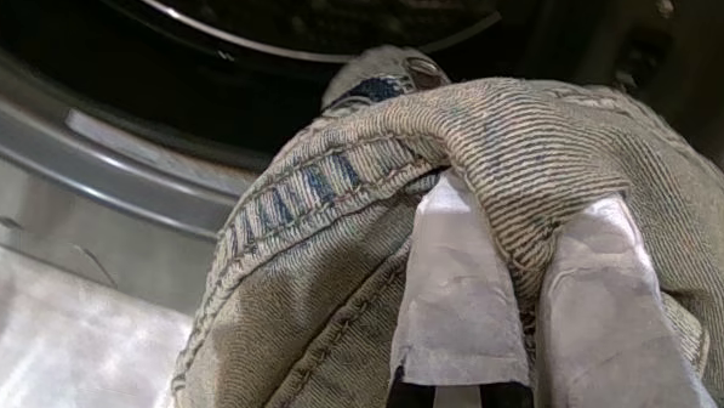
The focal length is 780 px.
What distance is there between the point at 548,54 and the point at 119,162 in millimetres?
353

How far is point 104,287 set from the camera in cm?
88.8

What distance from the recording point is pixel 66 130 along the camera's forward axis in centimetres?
59.9

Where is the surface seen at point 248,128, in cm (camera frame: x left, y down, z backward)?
(7.7, -5.3, -55.7)

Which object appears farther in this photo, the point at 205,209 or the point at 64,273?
the point at 64,273

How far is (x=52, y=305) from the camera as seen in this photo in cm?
88.0

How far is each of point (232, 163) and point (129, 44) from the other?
11.3 centimetres

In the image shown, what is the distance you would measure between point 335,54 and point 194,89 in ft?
0.340

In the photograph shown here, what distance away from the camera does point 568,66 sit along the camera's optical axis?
15.27 inches

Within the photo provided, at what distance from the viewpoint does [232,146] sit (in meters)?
0.551

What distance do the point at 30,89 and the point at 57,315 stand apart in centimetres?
37.6

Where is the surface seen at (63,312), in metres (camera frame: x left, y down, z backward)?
(0.316, 0.116, -0.877)

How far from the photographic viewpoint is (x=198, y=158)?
0.563 metres

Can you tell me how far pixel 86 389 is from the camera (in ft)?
2.773

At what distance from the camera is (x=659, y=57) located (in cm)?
35.5
